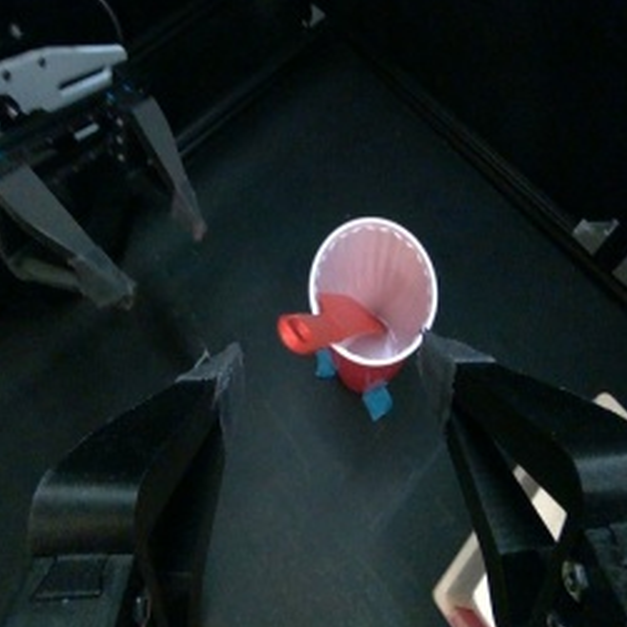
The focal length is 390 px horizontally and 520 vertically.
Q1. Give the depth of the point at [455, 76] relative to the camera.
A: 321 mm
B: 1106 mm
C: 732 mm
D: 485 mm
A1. D

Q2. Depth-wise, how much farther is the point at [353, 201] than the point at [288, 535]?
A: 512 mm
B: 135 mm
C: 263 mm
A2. B

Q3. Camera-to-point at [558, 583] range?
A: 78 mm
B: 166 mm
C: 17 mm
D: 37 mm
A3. A

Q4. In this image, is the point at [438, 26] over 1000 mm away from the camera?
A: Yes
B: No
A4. B

